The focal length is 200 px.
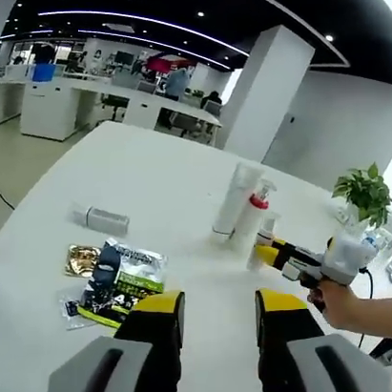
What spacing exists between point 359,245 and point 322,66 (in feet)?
12.41

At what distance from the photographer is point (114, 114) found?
9.876 ft

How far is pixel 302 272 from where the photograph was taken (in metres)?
0.28

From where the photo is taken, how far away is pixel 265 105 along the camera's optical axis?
2520mm

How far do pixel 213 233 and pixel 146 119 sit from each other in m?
2.10

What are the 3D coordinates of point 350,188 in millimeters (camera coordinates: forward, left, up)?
(854, -827, 46)

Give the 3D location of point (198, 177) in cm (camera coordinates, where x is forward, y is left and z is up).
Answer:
(70.4, -1.0, 6.3)

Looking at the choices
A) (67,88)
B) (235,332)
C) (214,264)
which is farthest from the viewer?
(67,88)

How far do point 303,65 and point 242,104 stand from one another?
1.17 metres

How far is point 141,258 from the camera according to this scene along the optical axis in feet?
1.08

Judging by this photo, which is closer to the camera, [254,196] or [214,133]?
[254,196]

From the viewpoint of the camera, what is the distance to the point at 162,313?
8.2cm

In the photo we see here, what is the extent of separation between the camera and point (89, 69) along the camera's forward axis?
13.546ft

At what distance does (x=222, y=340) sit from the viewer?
23.9 centimetres

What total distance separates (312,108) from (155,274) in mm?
3565

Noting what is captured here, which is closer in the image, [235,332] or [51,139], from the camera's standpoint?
[235,332]

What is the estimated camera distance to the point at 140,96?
7.570 feet
